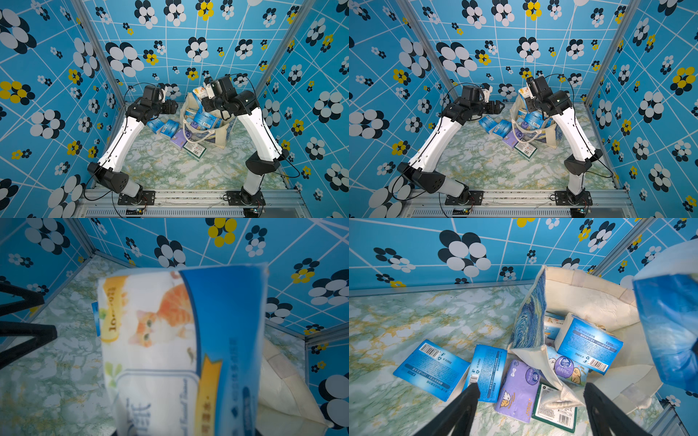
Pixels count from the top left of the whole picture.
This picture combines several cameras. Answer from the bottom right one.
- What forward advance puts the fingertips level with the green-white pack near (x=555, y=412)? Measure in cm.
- 14.3 cm
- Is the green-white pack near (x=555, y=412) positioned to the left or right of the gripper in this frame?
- Right
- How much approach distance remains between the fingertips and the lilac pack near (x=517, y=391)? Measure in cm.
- 16.1 cm
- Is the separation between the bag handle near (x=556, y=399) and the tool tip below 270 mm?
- Yes
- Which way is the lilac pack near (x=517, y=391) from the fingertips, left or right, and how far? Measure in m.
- Left by 0.034 m
